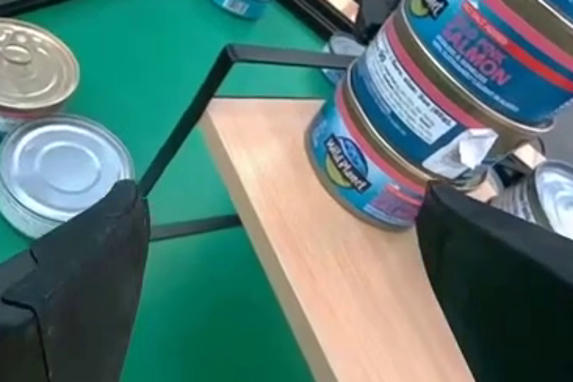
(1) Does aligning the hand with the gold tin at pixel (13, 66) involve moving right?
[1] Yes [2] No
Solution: [2] No
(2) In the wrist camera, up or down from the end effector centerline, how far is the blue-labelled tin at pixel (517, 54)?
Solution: 1.6 centimetres up
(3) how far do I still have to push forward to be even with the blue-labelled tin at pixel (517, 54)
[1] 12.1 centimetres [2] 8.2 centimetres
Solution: [2] 8.2 centimetres
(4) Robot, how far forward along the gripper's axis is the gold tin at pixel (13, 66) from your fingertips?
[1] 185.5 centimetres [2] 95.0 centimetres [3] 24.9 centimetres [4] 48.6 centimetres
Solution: [3] 24.9 centimetres
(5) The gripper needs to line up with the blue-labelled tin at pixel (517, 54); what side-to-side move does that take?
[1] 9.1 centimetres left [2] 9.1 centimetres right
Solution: [2] 9.1 centimetres right
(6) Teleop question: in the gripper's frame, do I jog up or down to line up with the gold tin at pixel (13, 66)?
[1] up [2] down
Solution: [2] down
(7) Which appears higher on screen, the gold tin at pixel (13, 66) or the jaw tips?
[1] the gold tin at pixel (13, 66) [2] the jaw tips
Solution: [1] the gold tin at pixel (13, 66)
